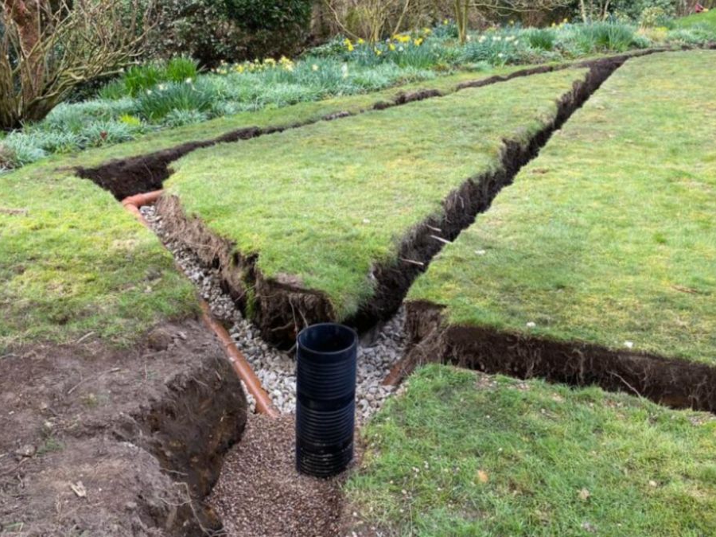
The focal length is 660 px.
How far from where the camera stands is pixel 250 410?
11.4 ft

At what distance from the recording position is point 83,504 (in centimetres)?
219

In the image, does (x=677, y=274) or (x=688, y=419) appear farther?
(x=677, y=274)

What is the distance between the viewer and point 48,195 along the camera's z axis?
212 inches

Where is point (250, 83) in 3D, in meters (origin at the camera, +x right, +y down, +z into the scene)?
(-1.45, -2.51, 9.05)

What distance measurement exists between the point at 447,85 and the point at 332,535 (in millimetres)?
8015

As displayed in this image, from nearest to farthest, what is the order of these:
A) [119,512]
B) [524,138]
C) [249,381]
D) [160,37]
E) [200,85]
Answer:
[119,512], [249,381], [524,138], [200,85], [160,37]

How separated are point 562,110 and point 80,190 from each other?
5815 mm

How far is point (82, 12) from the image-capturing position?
7218 millimetres

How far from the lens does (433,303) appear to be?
3596 millimetres

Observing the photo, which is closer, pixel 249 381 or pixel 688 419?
pixel 688 419

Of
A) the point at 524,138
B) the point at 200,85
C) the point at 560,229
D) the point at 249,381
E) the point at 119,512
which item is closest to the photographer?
the point at 119,512

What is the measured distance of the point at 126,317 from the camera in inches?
137

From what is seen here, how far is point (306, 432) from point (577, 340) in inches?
55.5

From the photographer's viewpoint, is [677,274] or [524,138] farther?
[524,138]

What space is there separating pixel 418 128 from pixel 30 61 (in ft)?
14.0

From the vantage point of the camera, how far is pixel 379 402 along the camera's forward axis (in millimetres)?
3459

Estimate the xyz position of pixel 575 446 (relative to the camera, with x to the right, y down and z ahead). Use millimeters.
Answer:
(855, 700, 2566)

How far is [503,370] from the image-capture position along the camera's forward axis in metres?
3.34

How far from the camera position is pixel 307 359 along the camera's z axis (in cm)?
253

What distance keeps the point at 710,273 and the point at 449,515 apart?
247 cm

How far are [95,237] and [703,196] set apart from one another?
4.51m

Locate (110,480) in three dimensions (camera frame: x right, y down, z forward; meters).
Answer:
(-0.85, 0.73, 2.30)
